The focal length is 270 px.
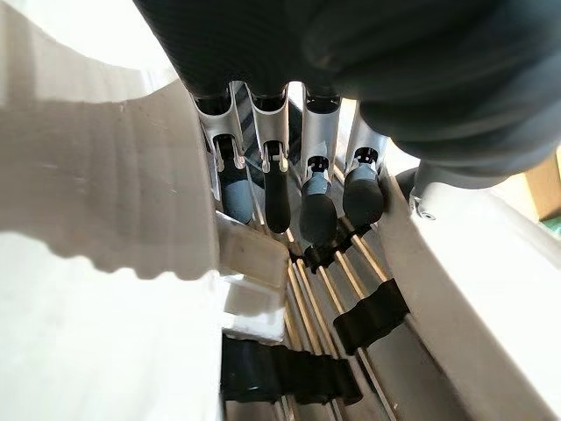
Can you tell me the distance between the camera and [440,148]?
3.22 inches

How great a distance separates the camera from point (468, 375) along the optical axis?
0.118 metres

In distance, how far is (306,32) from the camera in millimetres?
71

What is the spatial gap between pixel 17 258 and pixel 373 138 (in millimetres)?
168

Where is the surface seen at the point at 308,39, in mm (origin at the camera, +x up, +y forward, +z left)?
(49, 73, -6)

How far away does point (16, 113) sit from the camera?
15.3cm

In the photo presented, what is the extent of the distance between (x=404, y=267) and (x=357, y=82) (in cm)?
9.3

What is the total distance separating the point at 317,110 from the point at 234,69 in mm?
49

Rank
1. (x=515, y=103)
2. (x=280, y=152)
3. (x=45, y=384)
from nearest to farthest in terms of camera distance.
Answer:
(x=515, y=103) < (x=45, y=384) < (x=280, y=152)

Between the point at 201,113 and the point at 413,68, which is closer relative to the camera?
the point at 413,68

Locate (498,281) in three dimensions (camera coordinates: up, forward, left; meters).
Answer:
(-0.023, 0.112, -0.086)

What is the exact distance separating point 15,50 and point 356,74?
213 millimetres

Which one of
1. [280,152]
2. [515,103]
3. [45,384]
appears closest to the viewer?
[515,103]

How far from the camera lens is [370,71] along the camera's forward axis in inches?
2.84

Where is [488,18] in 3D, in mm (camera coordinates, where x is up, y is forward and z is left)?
(40, 52, -39)

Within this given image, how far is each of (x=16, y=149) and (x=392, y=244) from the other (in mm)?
206

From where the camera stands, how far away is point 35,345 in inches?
4.28

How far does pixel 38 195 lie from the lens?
0.474 ft

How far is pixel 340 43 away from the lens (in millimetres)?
69

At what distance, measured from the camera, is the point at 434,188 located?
0.114 m

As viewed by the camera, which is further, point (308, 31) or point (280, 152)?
point (280, 152)

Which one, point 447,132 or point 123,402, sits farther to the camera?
point 123,402

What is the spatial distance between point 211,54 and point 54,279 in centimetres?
11.6
